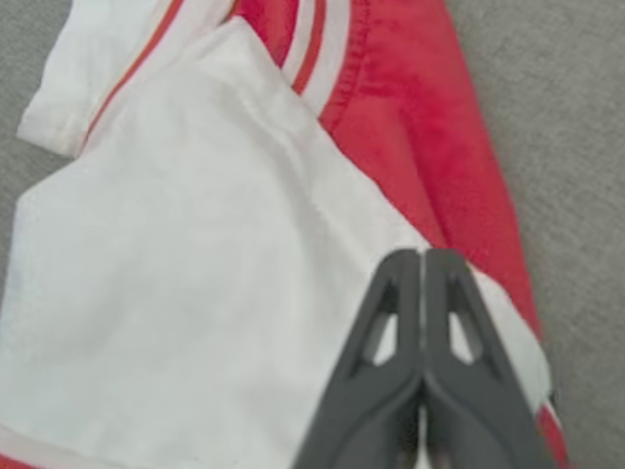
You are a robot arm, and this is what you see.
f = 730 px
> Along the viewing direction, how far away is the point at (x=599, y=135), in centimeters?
19.7 cm
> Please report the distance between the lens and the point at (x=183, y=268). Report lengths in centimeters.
16.3 cm
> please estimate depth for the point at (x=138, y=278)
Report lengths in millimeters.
165 mm
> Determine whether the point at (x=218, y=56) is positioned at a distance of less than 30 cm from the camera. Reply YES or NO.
YES
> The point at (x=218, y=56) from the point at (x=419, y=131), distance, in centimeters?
5.5 cm
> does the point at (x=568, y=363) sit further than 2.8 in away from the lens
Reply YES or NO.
YES
